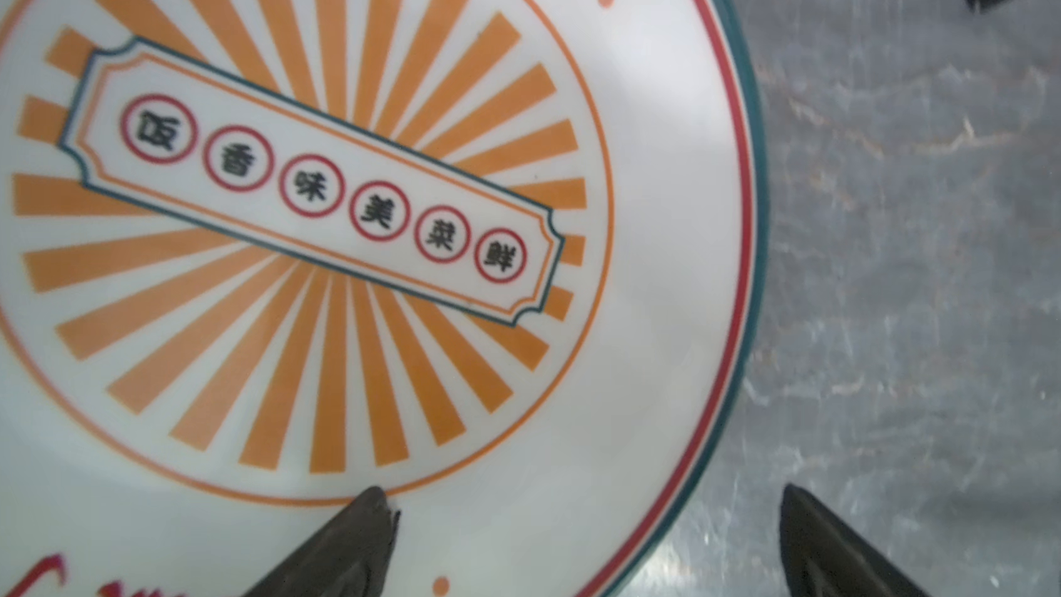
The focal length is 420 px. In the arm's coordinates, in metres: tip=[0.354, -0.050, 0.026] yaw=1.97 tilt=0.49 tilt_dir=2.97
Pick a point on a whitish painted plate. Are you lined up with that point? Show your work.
Whitish painted plate: pixel (376, 144)
Spot straight below the gripper: (558, 452)
Error right in the image: about -0.045 m
Error up in the image: about 0.078 m
Image right, in the arm's axes = (cos(yaw), sin(yaw)) = (cos(1.97), sin(1.97)) = (-0.389, 0.921)
Image up, in the arm's axes = (-sin(yaw), cos(yaw)) = (-0.921, -0.389)
Move = error right * image right + error up * image up = -0.045 * (-0.389, 0.921) + 0.078 * (-0.921, -0.389) = (-0.054, -0.072) m
Target = tip + move = (0.354, -0.050) + (-0.054, -0.072) = (0.300, -0.122) m
Distance to move = sqrt((-0.054)^2 + (-0.072)^2) = 0.090 m
Lined up (within 0.02 m)? 0.090 >= 0.02, so no
